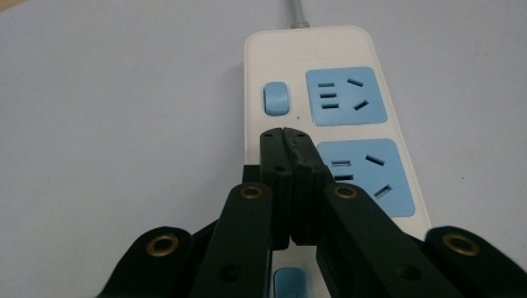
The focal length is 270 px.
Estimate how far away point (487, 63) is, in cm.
17.0
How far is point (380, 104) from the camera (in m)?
0.126
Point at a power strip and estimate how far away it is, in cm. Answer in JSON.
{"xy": [317, 93], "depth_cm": 13.1}
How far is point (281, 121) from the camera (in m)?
0.125
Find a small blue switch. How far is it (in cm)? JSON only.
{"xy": [275, 90], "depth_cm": 13.0}
